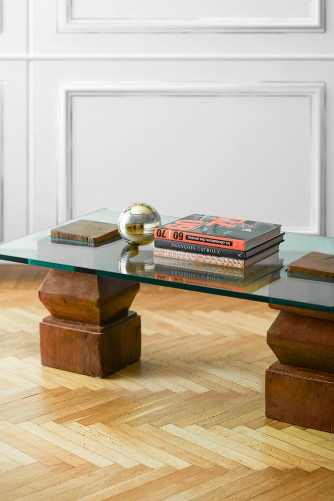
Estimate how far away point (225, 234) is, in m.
4.068
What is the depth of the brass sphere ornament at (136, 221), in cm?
418.7
